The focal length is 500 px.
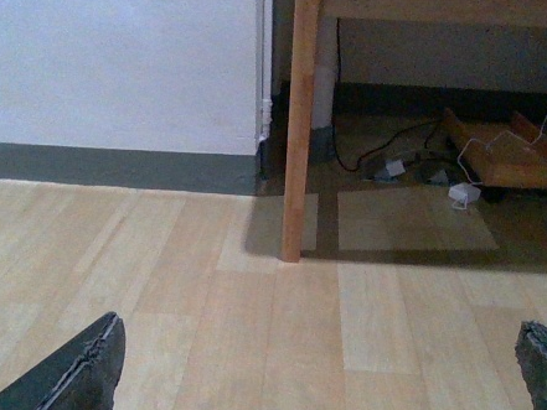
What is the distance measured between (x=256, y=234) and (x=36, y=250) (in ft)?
1.511

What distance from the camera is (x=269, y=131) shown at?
1230 millimetres

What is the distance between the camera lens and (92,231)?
1.090 m

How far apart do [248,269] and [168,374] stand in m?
0.296

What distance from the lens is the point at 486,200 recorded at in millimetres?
1292

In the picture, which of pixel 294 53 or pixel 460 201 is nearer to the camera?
pixel 294 53

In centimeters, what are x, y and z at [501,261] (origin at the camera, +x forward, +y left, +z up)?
(104.5, -48.7, -12.2)

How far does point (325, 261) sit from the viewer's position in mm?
1023

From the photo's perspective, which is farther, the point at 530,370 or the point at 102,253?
the point at 102,253

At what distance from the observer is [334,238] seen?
110.1 cm

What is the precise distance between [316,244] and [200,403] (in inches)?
18.47

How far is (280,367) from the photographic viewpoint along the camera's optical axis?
77.4 centimetres

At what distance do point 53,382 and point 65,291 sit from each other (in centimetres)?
91.8

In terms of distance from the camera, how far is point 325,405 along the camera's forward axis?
70.1 cm

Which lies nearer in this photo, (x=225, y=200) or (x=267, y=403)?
(x=267, y=403)

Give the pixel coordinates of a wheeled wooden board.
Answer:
(512, 156)

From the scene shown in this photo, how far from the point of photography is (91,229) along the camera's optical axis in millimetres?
1094

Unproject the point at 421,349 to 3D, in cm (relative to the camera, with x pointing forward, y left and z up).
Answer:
(80.7, -24.5, -24.1)
